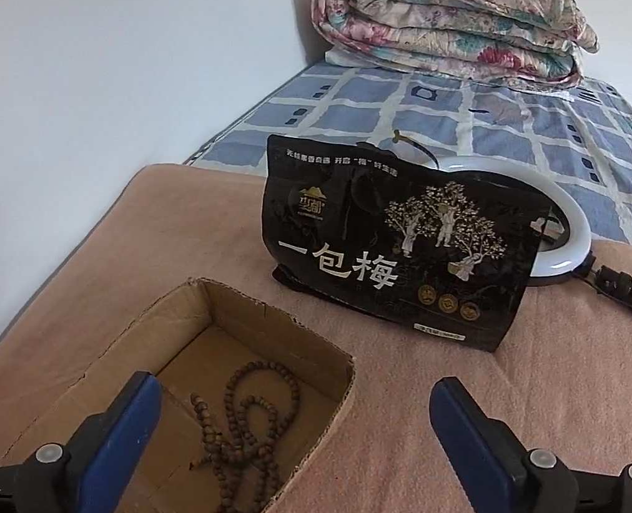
### farther from camera: the surface at <107, 314> or the surface at <314, 502>? Return JSON.
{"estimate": "surface at <107, 314>"}

### How far away from the viewer does the surface at <518, 253> sit, in millimeters? Return JSON.
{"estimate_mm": 260}

### I'm wondering how far the surface at <314, 502> is from the surface at <107, 314>. Use millimeters. Return JSON.
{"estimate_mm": 286}

### Given 400 mm, is the surface at <77, 416> nearer the camera than that? Return JSON.
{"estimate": true}

### how far is the surface at <216, 369> from the surface at <77, 416> in real life
Use millimeters. Return JSON.
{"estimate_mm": 128}

### Measure how far the surface at <178, 303> and the surface at <2, 454> are from each other. Use millimeters. Return JSON.
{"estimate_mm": 250}

### Is the surface at <2, 454> nearer than 140 mm to the camera or not? Return JSON.
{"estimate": false}

